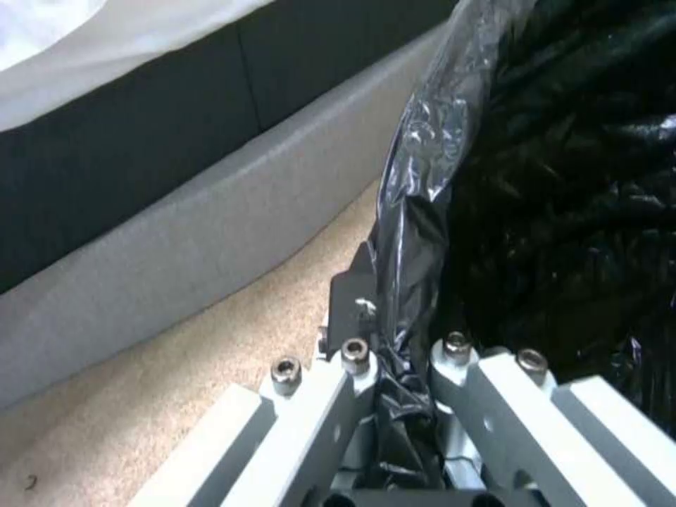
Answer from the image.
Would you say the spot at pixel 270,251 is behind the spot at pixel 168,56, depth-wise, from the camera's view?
yep

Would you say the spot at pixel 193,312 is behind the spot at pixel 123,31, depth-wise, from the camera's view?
yep

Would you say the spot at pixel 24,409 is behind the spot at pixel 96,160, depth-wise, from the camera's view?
yep

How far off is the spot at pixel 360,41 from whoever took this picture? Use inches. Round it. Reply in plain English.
I'd say 23 in.

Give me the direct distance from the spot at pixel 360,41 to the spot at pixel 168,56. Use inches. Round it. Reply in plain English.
Around 12 in, point to point.

